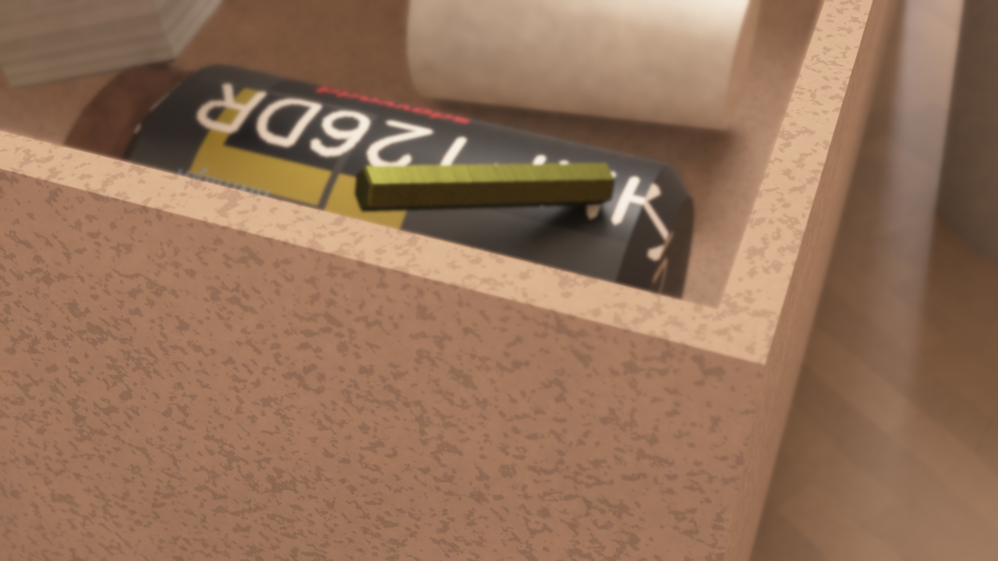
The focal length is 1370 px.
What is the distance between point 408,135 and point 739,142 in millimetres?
165

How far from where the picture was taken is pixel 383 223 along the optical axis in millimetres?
283

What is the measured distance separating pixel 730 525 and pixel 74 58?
0.23m

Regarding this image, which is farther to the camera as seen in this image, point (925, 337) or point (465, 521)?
point (925, 337)

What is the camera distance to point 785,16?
0.48 m

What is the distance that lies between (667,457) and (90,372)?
0.07 metres

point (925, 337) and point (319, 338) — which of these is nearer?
point (319, 338)

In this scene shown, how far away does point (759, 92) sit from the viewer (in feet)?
1.48

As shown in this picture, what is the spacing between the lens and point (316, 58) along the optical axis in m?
0.46

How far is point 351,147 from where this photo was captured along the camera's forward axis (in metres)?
0.29

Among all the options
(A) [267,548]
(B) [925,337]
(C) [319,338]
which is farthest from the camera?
(B) [925,337]

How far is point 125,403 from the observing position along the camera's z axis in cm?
17.0

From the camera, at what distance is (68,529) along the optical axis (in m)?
0.20

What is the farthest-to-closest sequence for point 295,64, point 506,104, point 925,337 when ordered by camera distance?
point 295,64 → point 506,104 → point 925,337

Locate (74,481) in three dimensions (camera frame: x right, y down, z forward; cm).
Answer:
(-5.8, 2.7, 18.6)

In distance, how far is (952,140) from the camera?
0.40m

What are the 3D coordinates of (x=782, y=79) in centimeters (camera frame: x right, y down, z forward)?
(9.4, -6.7, 45.7)

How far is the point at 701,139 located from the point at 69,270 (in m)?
0.30

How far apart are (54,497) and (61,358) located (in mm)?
32

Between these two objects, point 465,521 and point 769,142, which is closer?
point 465,521

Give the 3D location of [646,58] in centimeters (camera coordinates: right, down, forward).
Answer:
(4.2, -6.4, 39.2)

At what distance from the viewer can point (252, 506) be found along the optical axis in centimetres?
17.5

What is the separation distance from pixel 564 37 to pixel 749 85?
87 millimetres
